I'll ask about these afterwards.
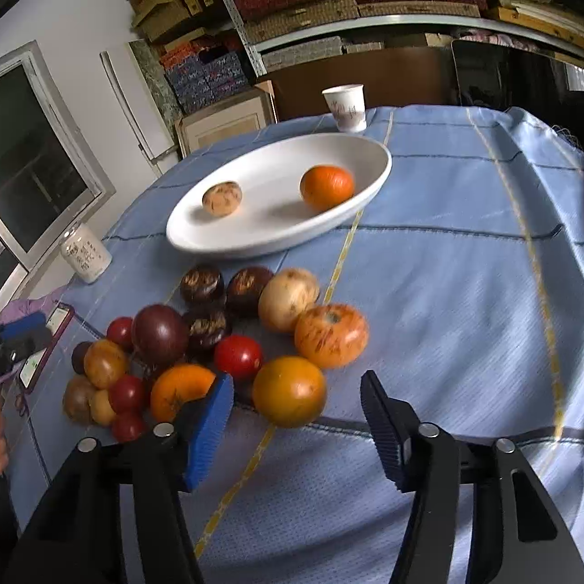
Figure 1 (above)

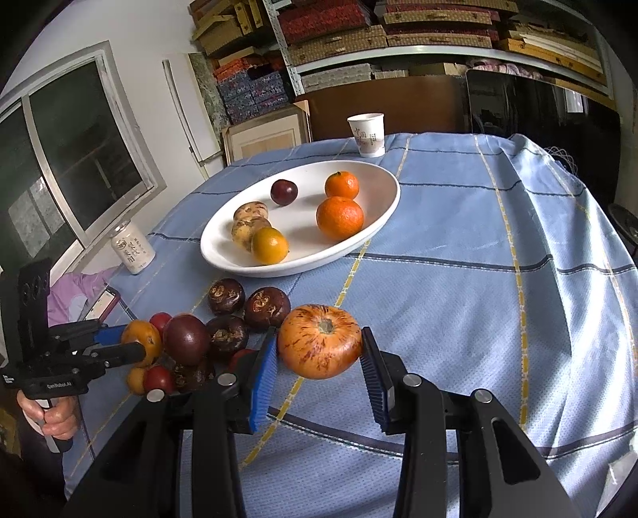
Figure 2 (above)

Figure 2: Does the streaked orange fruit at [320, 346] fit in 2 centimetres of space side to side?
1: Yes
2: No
2: No
